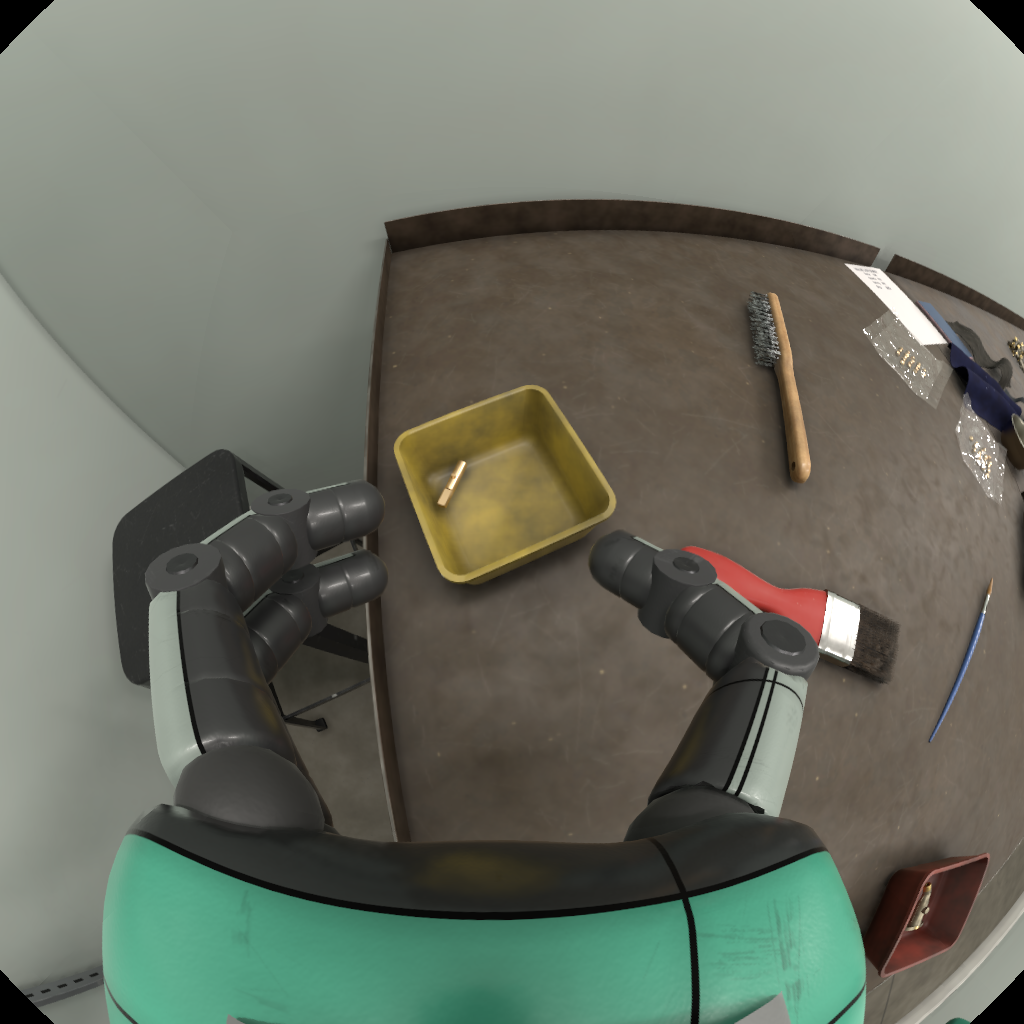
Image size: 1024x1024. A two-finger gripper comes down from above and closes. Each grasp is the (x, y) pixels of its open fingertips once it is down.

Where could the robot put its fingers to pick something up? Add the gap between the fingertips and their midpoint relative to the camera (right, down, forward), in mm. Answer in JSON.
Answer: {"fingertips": [[529, 466], [595, 443]], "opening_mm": 53, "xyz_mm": [37, -41, 294]}

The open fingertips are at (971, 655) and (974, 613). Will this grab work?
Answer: No

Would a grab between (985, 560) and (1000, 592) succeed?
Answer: No

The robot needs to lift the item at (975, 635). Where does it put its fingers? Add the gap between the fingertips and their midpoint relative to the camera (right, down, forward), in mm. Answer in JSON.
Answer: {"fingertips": [[960, 631], [976, 662]], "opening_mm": 48, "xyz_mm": [461, 137, 215]}

